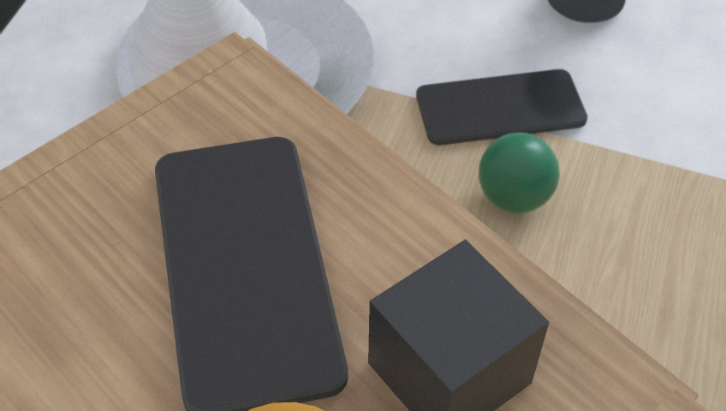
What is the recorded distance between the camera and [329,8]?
997mm

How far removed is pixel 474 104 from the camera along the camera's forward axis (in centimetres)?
92.9

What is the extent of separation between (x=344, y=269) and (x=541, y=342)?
104 mm

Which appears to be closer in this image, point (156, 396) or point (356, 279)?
point (156, 396)

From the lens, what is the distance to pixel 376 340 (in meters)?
0.416

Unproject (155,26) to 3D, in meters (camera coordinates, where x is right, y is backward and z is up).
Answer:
(-0.124, -0.613, 0.107)

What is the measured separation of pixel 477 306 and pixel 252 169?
0.148 m

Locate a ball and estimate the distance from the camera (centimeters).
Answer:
[519, 172], 81.4 centimeters

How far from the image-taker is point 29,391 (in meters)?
0.429

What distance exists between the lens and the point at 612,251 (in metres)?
0.839

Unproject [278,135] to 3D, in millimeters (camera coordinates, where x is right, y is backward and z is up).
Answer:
(-43, -519, 35)

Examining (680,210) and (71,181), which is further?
(680,210)

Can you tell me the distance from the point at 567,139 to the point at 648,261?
14.2 cm

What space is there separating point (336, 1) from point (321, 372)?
2.077 feet

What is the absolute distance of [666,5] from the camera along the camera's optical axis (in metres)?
1.027

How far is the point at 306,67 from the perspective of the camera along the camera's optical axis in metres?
0.962

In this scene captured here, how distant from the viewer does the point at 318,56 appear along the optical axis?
3.188 feet

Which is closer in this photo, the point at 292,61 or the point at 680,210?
the point at 680,210
